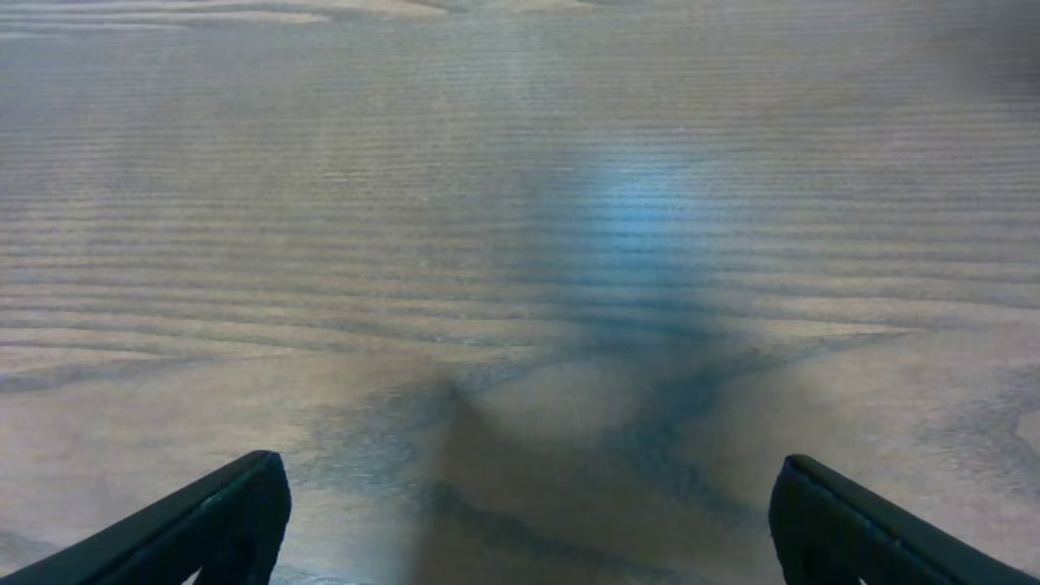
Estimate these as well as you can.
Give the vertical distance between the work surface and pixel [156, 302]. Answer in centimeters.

0.0

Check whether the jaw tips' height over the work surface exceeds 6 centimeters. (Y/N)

Y.

